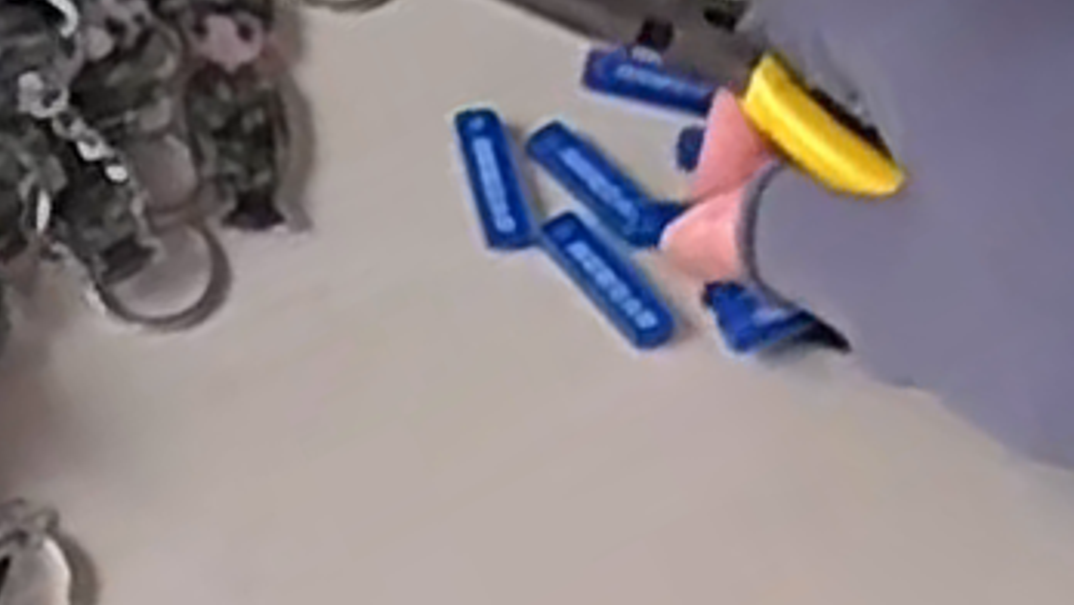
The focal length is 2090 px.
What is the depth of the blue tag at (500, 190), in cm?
37.8
